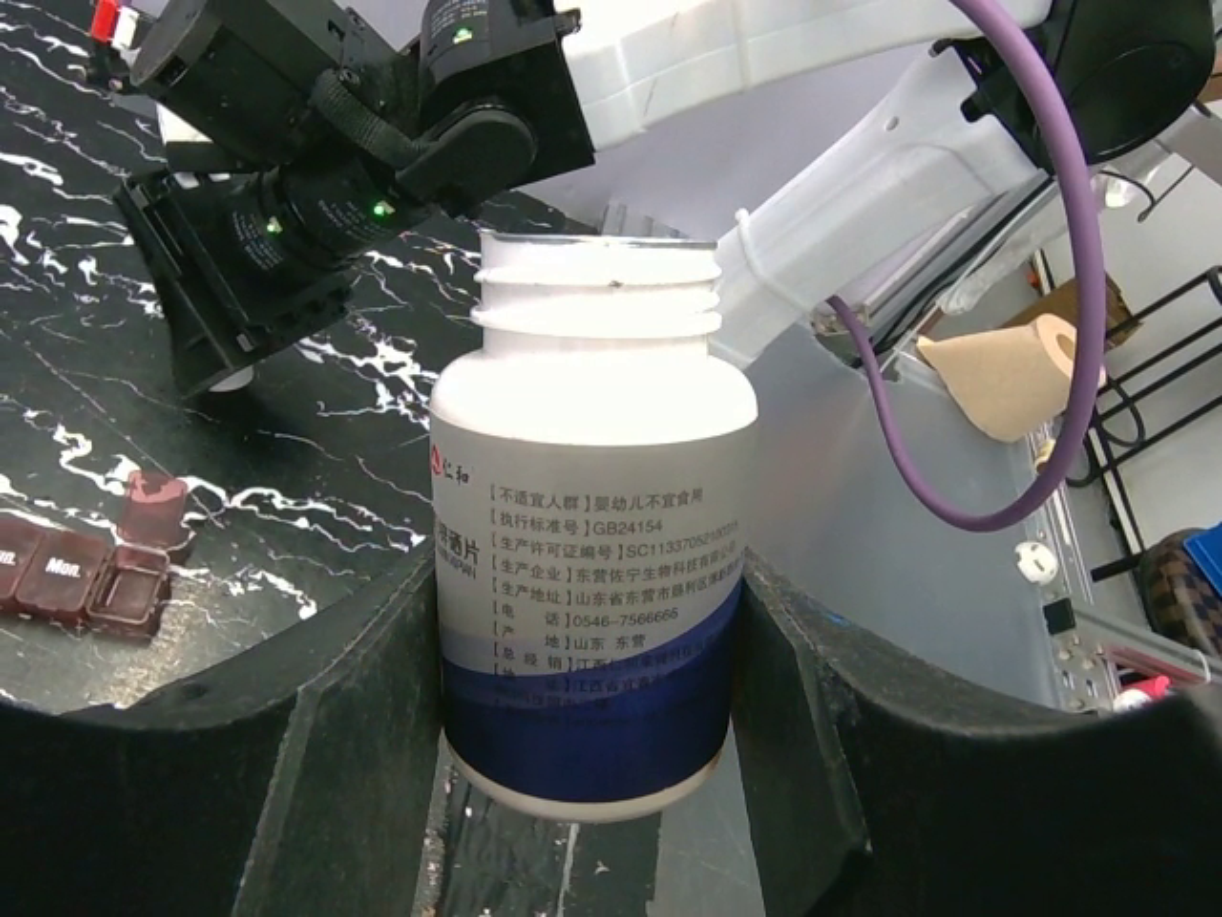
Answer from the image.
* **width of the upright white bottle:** 5 centimeters
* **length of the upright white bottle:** 8 centimeters
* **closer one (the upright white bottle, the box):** the upright white bottle
